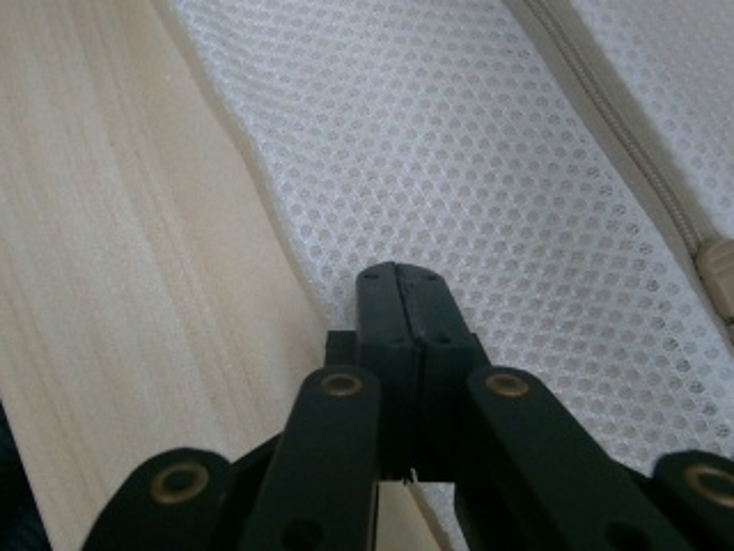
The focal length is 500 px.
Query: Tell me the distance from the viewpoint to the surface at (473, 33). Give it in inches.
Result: Estimated at 4.8 inches.
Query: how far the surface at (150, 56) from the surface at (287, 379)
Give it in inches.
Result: Around 3.5 inches, point to point.
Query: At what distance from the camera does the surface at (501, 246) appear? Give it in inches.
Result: Roughly 4.6 inches.
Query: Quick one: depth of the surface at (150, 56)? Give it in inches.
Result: Roughly 4.9 inches.
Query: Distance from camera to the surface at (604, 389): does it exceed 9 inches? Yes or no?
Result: no
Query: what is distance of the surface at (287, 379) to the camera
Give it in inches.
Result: That's 4.4 inches.
